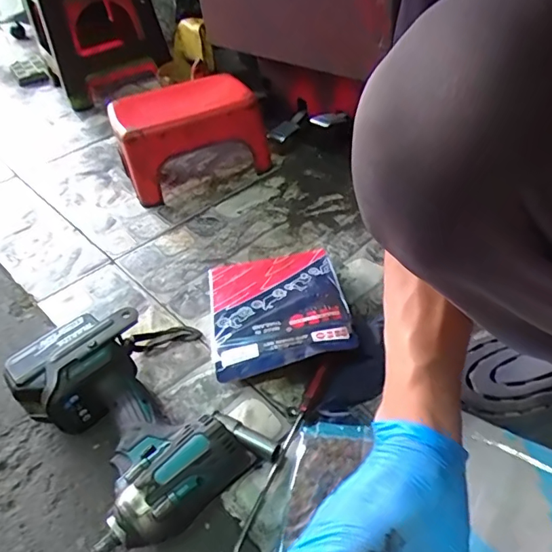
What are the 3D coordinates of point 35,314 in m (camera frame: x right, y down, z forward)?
(-0.332, 0.054, 0.695)

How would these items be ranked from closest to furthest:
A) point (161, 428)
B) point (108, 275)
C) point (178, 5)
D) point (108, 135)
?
1. point (161, 428)
2. point (108, 275)
3. point (108, 135)
4. point (178, 5)

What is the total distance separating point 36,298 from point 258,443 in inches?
16.38

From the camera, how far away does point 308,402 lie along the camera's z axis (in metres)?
0.519

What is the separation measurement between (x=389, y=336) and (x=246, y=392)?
0.238m

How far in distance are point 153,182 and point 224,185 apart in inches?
5.03

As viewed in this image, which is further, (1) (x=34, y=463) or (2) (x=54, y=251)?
(2) (x=54, y=251)

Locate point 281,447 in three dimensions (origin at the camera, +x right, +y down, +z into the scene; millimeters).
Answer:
(5, 168, 493)

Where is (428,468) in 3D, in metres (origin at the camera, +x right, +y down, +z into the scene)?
(0.089, 0.112, 0.293)

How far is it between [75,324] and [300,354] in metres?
0.245

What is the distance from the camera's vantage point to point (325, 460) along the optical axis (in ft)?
1.530

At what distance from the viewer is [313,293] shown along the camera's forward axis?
2.002ft

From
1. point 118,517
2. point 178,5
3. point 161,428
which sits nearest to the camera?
point 118,517

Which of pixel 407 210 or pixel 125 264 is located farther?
pixel 125 264

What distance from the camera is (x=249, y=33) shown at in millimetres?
797

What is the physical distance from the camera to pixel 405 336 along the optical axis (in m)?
0.353

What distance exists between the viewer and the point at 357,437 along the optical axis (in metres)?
0.485

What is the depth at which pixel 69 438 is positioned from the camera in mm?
531

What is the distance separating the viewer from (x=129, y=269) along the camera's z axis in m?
0.736

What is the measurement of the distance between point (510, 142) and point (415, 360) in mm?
182

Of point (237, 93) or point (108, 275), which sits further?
point (237, 93)

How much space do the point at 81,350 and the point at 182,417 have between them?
12.8 cm

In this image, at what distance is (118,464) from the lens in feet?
1.523
